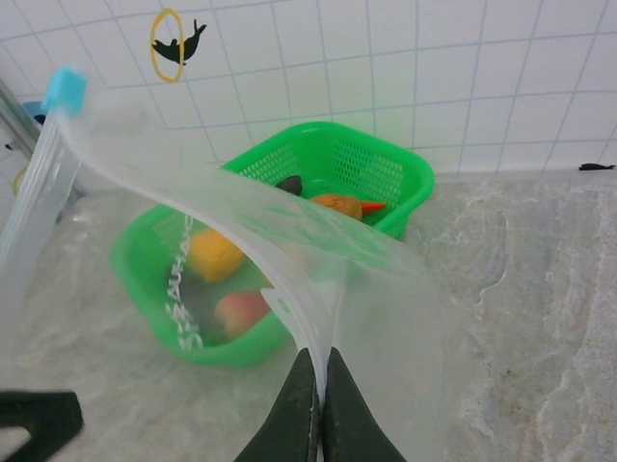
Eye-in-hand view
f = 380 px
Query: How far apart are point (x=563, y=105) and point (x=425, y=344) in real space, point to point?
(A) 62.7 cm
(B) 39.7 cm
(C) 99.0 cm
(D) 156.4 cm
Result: B
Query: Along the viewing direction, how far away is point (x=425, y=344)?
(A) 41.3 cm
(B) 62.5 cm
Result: A
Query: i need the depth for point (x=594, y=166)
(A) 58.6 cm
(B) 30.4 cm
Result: A
